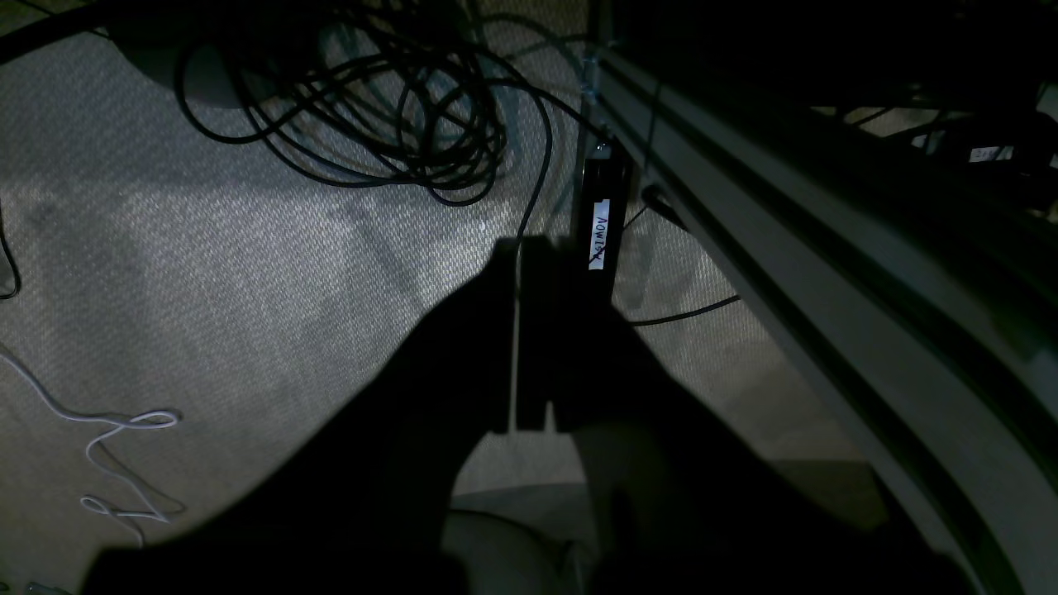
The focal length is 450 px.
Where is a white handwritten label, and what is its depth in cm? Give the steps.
Location: (598, 232)
Edge pixels: (596, 269), (602, 200)
Apparent size = √((602 - 596)² + (269 - 200)²) = 69 px
Actual size ≈ 9.8 cm
Distance from the camera = focal length · actual size / apparent size = 450 · 9.8 / 69 = 63.9 cm
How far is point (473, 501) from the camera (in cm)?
105.1
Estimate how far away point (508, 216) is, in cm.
63.2
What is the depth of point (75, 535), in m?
1.026
